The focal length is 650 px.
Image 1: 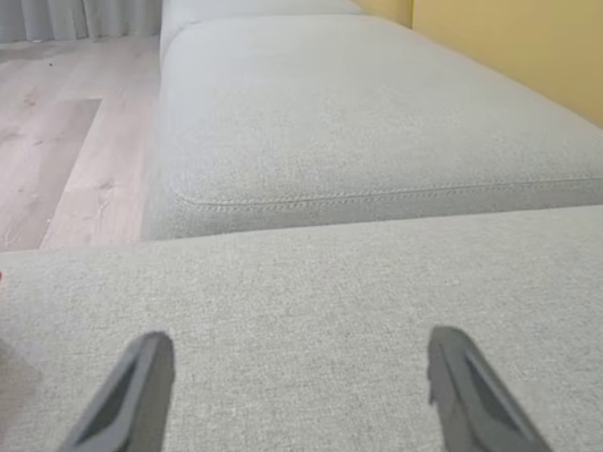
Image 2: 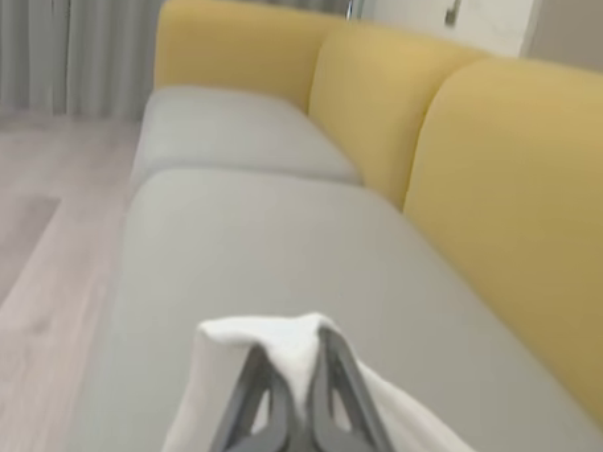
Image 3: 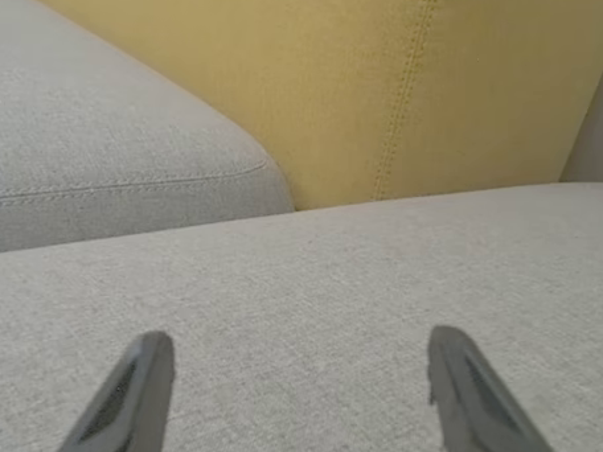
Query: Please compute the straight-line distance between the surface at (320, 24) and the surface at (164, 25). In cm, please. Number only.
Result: 28
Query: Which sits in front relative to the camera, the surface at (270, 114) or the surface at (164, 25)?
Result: surface at (270, 114)
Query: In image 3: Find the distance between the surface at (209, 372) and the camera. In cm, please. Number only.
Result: 20
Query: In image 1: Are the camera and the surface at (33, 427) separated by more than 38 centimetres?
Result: nope
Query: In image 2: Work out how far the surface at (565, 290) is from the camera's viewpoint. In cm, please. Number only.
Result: 85
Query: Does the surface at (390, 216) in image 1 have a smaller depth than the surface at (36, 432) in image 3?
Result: nope
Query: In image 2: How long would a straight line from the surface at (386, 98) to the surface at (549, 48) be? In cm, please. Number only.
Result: 40
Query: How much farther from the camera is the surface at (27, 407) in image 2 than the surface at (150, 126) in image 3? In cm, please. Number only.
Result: 58
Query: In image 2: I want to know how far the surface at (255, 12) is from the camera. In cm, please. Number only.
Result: 265
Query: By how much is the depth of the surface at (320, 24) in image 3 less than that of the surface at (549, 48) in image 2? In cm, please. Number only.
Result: 100
